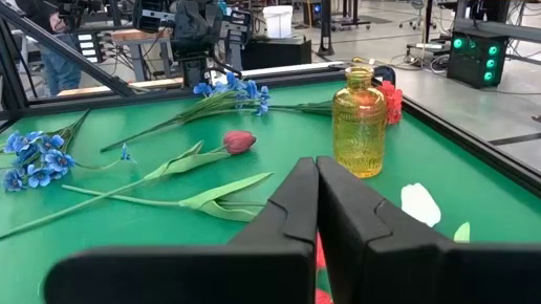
Prompt: For the yellow vase to come early in a sideways sweep across the picture, which side should the sweep start on, right or left?
Response: right

Prompt: Is the yellow vase less or more of a hazard to an arm working on the right side of the view than to one on the left?
Response: more

